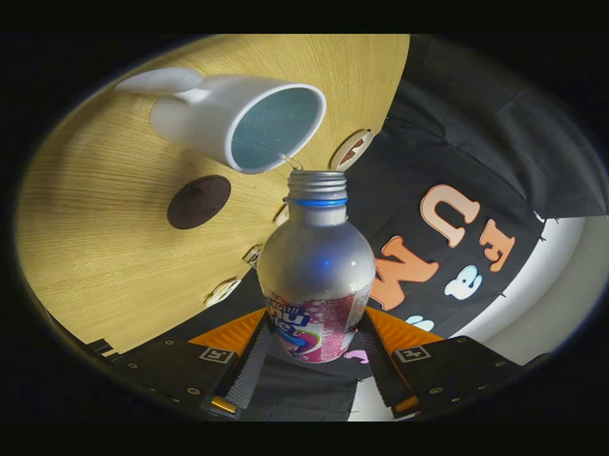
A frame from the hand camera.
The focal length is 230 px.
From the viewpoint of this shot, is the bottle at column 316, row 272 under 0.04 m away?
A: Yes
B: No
B
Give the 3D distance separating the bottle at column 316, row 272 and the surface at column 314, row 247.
0.013 m
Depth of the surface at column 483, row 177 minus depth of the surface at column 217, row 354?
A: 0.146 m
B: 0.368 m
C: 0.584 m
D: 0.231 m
C
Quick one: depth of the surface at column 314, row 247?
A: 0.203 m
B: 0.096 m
B
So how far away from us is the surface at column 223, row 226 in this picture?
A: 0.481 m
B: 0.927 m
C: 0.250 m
A
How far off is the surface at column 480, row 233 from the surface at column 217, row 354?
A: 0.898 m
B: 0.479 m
A
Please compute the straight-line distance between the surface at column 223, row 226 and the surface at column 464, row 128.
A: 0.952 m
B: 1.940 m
A
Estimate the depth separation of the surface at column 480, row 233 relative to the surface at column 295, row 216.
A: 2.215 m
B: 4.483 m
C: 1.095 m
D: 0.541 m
D
